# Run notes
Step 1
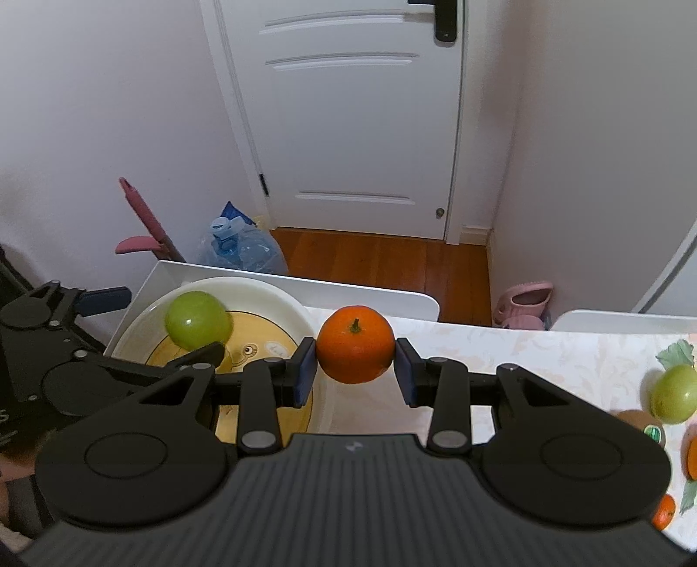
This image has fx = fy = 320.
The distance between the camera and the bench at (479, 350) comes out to 0.248 metres.
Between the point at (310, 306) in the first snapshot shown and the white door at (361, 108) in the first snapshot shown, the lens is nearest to the point at (310, 306) in the first snapshot shown.
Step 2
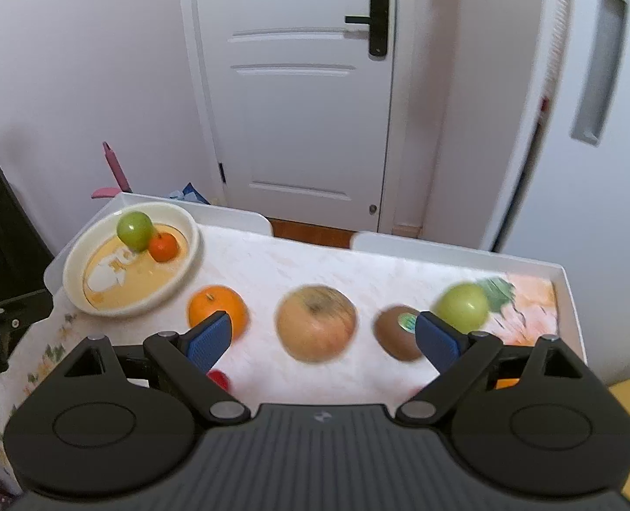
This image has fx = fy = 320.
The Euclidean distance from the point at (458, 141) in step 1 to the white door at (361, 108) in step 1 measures 0.345 metres.
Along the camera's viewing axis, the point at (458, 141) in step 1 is 1.004 metres out.
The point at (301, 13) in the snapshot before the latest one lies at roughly 0.757 metres from the camera.
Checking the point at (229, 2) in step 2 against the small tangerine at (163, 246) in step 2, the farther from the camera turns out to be the point at (229, 2) in step 2.
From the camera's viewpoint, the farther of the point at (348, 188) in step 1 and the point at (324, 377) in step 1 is the point at (348, 188) in step 1.
